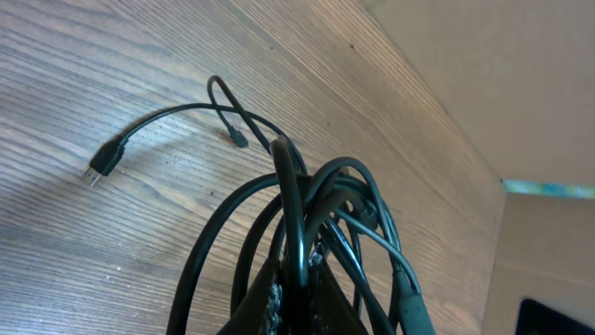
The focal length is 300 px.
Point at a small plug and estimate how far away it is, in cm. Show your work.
Pixel: (106, 158)
Opposite edges: (89, 182), (120, 139)
Span in the image = sqrt((120 - 89)^2 + (182 - 139)^2) = 53 px
True span: about 4.4 cm
Distance from the camera = focal length * true span / span in the image = 300 * 4.4 / 53 = 24.9 cm
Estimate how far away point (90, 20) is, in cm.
25.5
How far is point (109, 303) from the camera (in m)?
0.267
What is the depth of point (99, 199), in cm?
26.1
